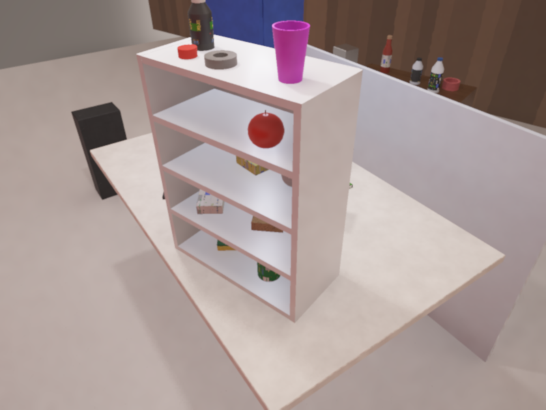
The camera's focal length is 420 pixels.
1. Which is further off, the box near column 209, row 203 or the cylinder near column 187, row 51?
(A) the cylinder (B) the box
(B) the box
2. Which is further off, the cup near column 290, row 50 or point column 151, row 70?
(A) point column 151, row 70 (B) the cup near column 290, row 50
(A) point column 151, row 70
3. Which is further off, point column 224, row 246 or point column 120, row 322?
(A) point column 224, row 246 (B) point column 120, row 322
(B) point column 120, row 322
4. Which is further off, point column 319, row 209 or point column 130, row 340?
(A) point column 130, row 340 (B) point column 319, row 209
(A) point column 130, row 340
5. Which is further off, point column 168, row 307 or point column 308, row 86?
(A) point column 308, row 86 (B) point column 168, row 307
(B) point column 168, row 307
